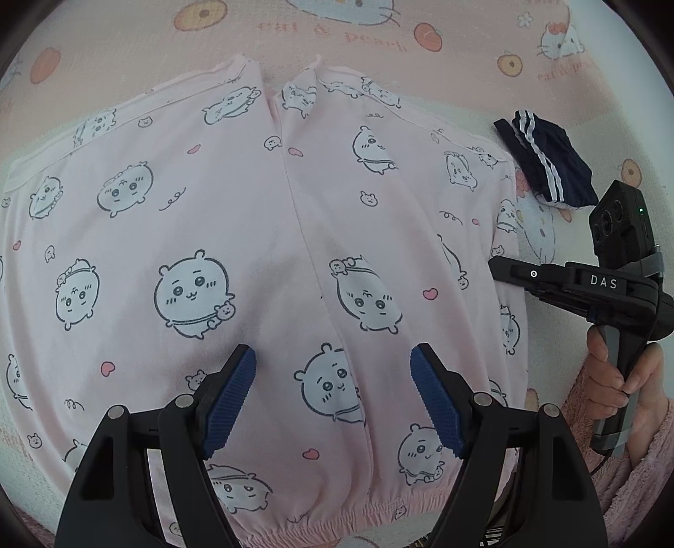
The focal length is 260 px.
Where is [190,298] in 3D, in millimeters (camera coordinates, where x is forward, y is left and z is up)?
(118, 72, -10)

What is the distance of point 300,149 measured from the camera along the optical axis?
6.17 inches

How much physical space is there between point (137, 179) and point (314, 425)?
7.12 inches

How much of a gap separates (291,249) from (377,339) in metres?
0.065

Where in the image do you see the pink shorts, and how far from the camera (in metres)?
[261, 261], 0.129 metres

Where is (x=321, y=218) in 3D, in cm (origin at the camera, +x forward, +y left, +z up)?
(14.4, 0.6, 3.4)

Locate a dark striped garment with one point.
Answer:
(544, 165)

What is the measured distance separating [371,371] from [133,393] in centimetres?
12.8

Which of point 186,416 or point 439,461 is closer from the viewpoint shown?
point 186,416

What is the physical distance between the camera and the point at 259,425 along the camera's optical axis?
0.110 meters

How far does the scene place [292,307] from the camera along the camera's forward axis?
130 mm

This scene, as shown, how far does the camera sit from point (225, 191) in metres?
0.136

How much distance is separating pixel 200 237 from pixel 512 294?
8.44 inches

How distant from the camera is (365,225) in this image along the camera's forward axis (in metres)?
0.153

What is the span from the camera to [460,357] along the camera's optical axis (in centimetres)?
13.6

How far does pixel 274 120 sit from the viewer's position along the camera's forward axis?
0.156 meters

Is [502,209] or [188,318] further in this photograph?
[502,209]

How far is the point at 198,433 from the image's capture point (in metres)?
0.063

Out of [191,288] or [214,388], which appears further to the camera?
[191,288]
